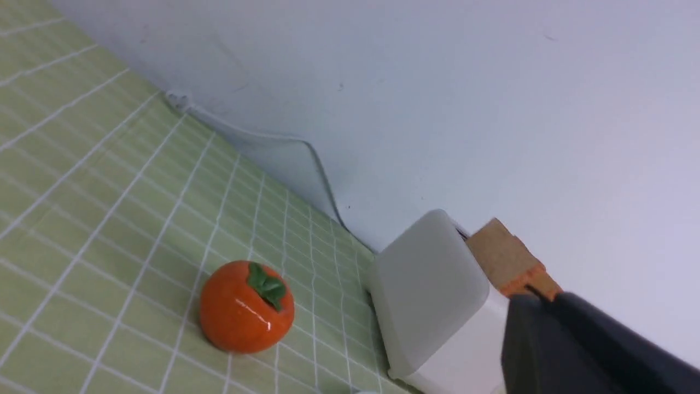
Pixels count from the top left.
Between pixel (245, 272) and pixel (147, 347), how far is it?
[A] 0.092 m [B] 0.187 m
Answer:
[A] 0.092 m
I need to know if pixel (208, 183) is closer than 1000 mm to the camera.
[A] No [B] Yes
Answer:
[B] Yes
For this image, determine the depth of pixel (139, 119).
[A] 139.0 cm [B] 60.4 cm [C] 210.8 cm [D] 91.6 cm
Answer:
[B] 60.4 cm
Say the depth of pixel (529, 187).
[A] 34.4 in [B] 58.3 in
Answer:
[A] 34.4 in
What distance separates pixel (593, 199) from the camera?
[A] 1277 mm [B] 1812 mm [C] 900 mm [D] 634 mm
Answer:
[C] 900 mm
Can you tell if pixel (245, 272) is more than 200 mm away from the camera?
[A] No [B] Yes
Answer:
[B] Yes
